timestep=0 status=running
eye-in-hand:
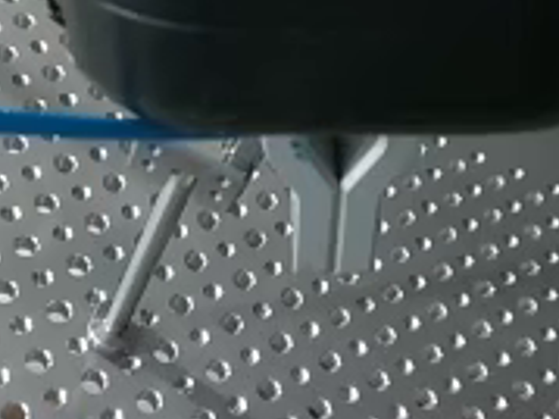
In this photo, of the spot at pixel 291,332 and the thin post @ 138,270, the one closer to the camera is the thin post @ 138,270.
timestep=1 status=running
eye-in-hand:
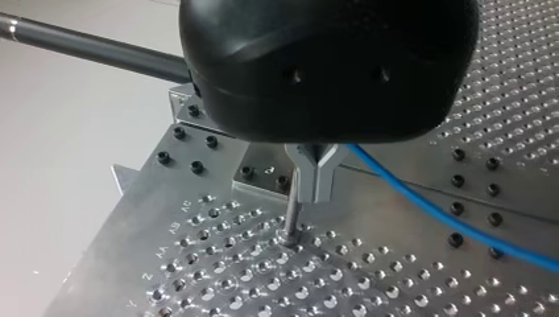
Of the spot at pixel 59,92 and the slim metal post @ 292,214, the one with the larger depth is the spot at pixel 59,92.
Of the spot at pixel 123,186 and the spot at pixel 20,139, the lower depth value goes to the spot at pixel 123,186.
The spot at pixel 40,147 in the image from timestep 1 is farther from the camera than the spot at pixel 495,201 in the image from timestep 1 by 662 millimeters.
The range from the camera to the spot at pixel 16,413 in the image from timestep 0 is 310 millimeters.
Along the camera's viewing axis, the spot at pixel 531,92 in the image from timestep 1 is 430 millimeters out.
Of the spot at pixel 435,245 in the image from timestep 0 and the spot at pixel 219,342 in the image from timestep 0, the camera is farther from the spot at pixel 435,245 in the image from timestep 0.
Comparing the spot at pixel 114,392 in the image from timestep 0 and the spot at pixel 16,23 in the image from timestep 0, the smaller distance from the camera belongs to the spot at pixel 114,392 in the image from timestep 0.
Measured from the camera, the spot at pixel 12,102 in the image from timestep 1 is 1088 millimeters away.
